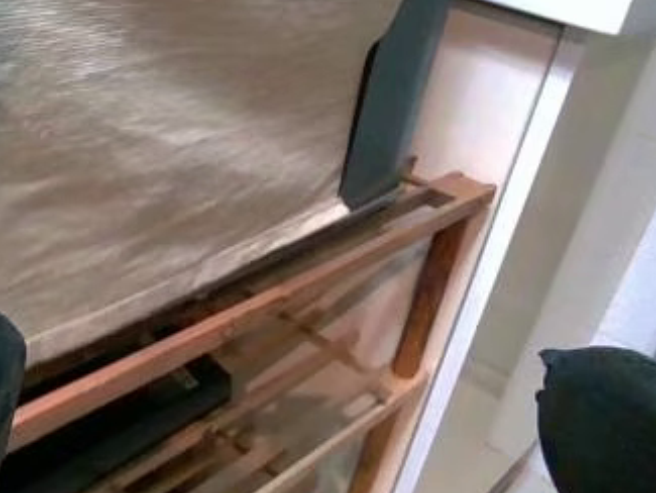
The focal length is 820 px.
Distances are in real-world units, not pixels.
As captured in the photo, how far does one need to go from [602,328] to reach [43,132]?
3.069ft

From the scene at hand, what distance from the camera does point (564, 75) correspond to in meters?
0.590

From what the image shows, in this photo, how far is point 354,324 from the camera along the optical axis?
73.1 centimetres

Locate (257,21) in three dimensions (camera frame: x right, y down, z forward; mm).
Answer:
(-30, -91, 335)

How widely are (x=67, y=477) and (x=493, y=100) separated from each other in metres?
0.398

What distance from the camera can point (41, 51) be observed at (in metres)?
0.256

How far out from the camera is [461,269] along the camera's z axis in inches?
26.39

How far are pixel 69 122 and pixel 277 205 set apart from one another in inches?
6.05

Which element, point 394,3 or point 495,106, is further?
point 495,106

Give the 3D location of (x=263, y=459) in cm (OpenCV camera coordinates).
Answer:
(-4.8, 15.8, 59.4)

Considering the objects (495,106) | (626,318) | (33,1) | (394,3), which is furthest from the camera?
(626,318)

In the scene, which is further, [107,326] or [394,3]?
[394,3]

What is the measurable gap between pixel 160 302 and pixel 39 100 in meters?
0.129

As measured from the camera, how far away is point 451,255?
0.660 metres

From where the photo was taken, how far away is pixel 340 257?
1.614 ft

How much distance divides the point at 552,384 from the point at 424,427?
0.670 m

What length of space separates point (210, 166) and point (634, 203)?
0.690 metres

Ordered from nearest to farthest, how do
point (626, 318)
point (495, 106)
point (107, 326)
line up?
1. point (107, 326)
2. point (495, 106)
3. point (626, 318)

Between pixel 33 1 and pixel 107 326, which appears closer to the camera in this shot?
pixel 33 1

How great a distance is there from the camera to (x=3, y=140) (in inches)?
10.20

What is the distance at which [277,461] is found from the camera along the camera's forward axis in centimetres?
62.5

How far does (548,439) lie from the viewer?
105 millimetres

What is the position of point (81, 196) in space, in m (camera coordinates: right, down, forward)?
(-0.093, -0.019, 0.299)
